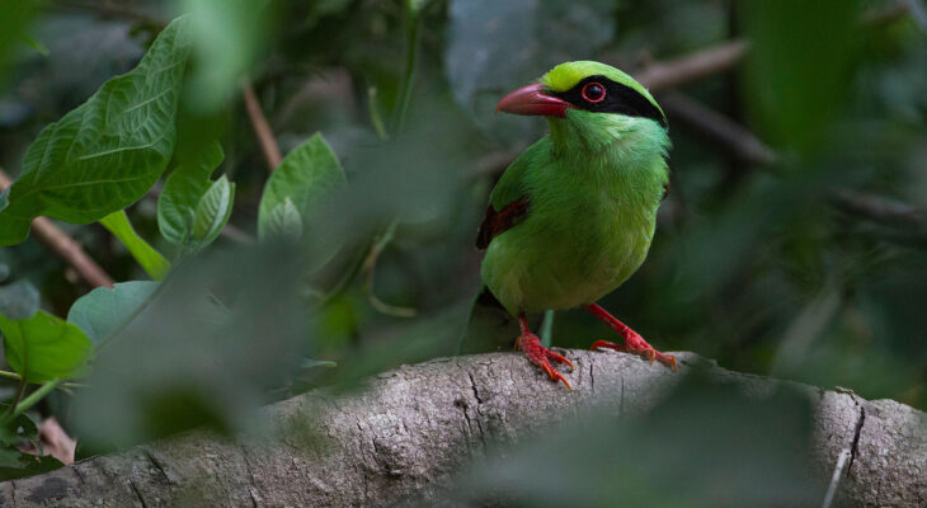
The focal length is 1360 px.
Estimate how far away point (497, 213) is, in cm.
64.7
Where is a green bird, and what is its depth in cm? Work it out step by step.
Location: (575, 203)
Edges: (542, 368), (603, 64)
Apparent size = sqrt((603 - 542)^2 + (368 - 64)^2) = 310 px
Physical size: about 14.0 cm
Depth = focal length * physical size / apparent size = 1360 * 14.0 / 310 = 61.4 cm
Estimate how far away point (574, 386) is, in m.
0.549
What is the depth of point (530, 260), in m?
0.629
